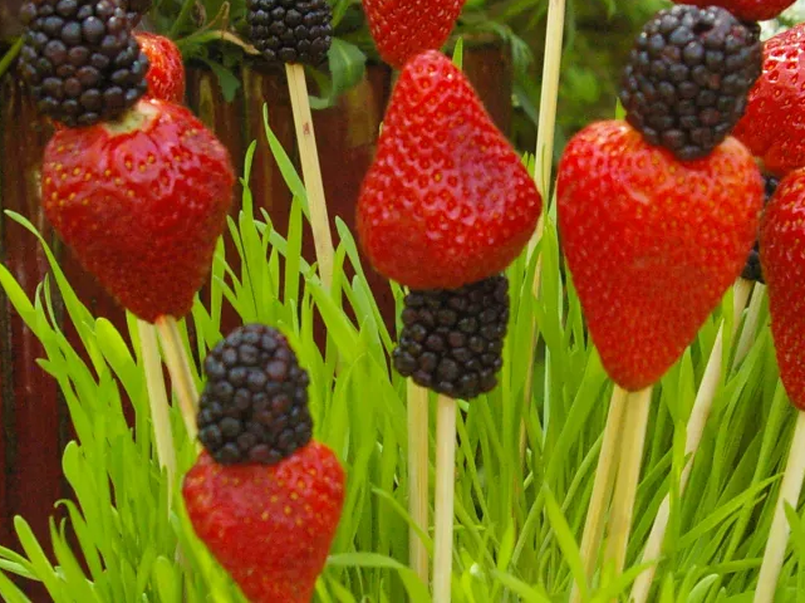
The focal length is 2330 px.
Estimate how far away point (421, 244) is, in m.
0.40
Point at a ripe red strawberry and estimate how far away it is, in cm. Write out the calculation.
Location: (651, 241)
Endpoints: (639, 388), (661, 148)
Apparent size = sqrt((661 - 639)^2 + (388 - 148)^2) = 241 px
Actual size: about 4.1 cm
Distance from the camera = focal length * actual size / apparent size = 2330 * 4.1 / 241 = 39.6 cm
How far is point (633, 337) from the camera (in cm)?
40.4
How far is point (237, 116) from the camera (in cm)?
69.5
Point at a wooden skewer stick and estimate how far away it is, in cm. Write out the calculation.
Location: (312, 175)
Endpoints: (293, 64), (332, 302)
Apparent size = sqrt((332 - 293)^2 + (302 - 64)^2) = 241 px
Actual size: about 5.0 cm
Distance from the camera = focal length * actual size / apparent size = 2330 * 5.0 / 241 = 48.3 cm
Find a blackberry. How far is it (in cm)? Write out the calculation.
Location: (691, 78)
Endpoints: (657, 145), (725, 11)
Apparent size = sqrt((725 - 657)^2 + (145 - 11)^2) = 150 px
Actual size: about 2.4 cm
Distance from the camera = focal length * actual size / apparent size = 2330 * 2.4 / 150 = 37.3 cm
